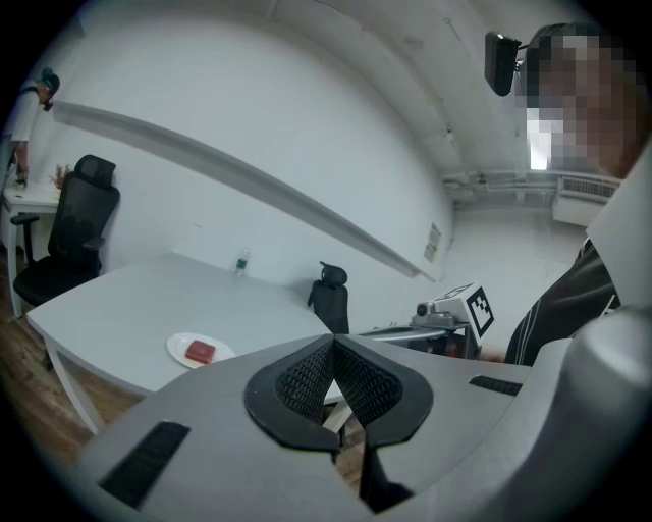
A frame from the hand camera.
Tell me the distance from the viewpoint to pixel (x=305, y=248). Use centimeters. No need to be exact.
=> Approx. 127 centimeters
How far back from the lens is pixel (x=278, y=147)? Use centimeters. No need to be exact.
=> Approx. 88 centimeters
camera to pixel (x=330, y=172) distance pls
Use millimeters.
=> Approx. 1110 millimeters
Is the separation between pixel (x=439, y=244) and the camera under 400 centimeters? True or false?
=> True
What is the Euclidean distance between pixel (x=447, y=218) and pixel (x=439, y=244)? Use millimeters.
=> Approx. 563 millimeters
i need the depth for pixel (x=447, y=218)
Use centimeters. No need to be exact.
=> Approx. 234 centimeters
